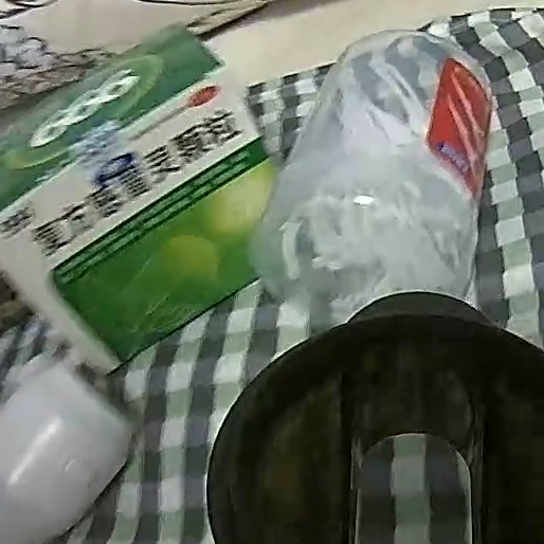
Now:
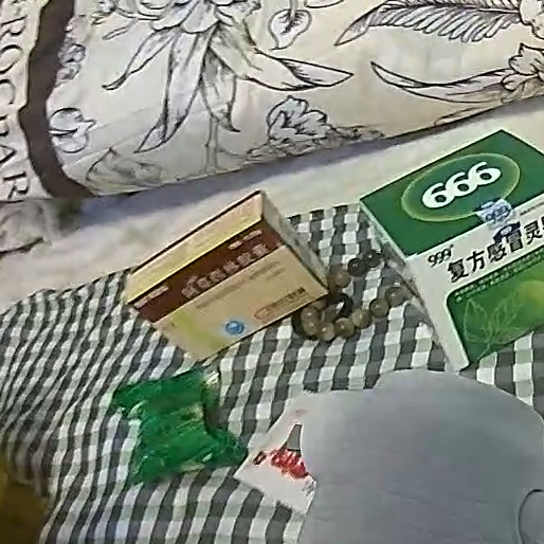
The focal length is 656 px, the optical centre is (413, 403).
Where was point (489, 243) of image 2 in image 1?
[89, 191]
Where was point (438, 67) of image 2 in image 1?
out of view
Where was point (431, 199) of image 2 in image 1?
[42, 134]
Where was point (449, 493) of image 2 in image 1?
moved
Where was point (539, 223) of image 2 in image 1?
[170, 150]
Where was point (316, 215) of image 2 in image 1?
hidden
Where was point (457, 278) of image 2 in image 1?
[56, 248]
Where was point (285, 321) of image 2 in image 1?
out of view
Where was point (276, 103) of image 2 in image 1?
out of view
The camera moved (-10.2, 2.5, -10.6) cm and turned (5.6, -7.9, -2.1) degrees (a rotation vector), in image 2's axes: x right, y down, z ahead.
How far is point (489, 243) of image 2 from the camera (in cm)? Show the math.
Match in image 1: (89, 191)
Lens distortion: too large to triangulate
Depth ≈ 28.8 cm
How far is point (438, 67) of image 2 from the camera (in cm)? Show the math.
Match in image 1: out of view, so can't triangulate
Depth ≈ 42.5 cm
